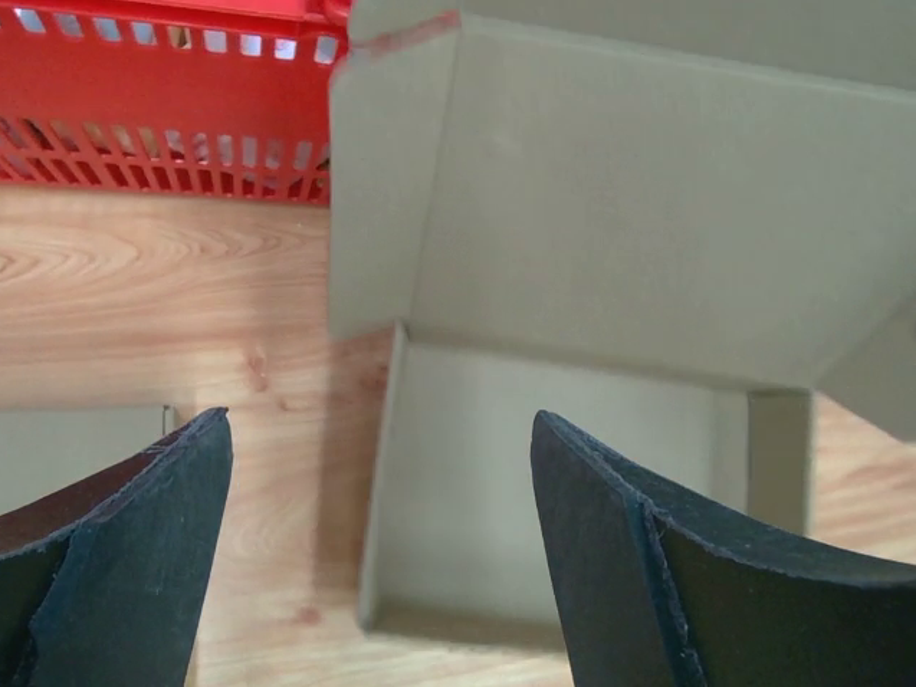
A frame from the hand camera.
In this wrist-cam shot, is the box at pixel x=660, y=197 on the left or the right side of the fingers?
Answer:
Right
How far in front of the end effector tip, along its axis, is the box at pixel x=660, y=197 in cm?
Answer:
~15.5 centimeters
